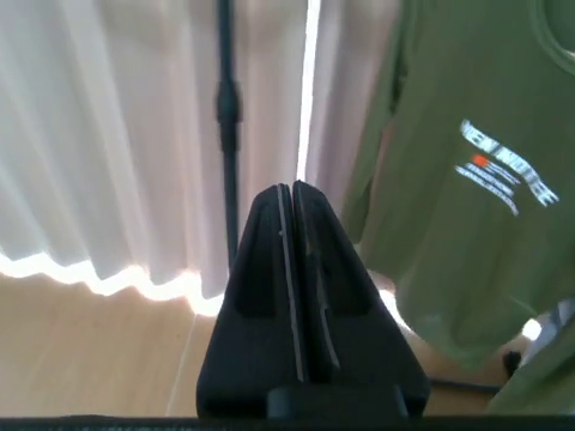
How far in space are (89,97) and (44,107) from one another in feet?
0.391

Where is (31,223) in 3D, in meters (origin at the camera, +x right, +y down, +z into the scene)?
(-0.782, 0.023, 1.120)

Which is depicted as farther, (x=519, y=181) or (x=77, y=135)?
(x=77, y=135)

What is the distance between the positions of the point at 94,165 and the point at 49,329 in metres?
0.542

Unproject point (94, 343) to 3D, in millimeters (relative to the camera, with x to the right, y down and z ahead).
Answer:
(-567, 373, 1088)

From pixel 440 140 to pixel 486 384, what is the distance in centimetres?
80.5

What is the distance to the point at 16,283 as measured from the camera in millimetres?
1215

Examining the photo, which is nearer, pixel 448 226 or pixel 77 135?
pixel 448 226

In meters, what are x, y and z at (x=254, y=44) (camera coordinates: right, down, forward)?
(-0.065, -0.327, 0.738)

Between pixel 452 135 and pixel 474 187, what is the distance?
0.076 meters

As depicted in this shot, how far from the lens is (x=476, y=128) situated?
505 mm

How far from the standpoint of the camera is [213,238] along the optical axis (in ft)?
3.381

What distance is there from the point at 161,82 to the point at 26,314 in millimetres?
872

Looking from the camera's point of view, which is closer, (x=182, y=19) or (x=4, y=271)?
(x=182, y=19)

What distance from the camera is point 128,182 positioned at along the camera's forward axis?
3.238ft

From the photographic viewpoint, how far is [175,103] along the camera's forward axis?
0.824 m

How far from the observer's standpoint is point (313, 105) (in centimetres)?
76.0

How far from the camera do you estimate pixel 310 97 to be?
75.1 cm

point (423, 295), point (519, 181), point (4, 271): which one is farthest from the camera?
point (4, 271)

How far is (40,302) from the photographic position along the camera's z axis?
117.0cm

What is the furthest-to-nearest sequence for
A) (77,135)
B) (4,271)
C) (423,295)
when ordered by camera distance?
(4,271), (77,135), (423,295)

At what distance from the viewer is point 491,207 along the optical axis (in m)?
0.525

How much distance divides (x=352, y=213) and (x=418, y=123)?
218mm
